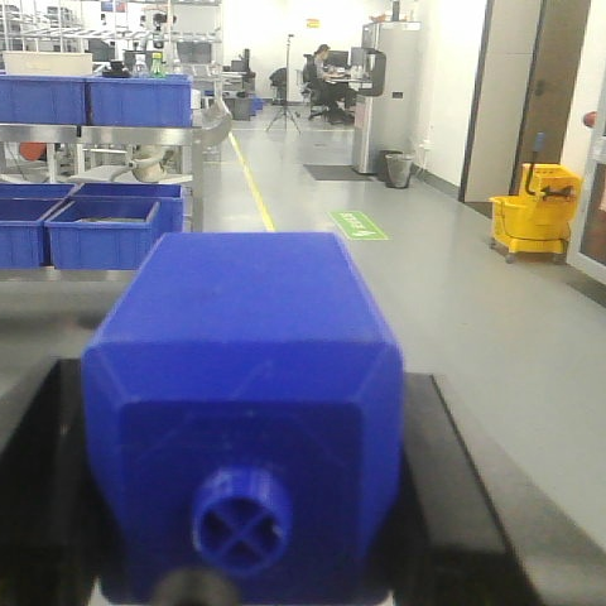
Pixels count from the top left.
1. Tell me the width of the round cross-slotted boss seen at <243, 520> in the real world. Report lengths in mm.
12 millimeters
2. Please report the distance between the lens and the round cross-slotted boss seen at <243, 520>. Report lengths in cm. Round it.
8 centimeters
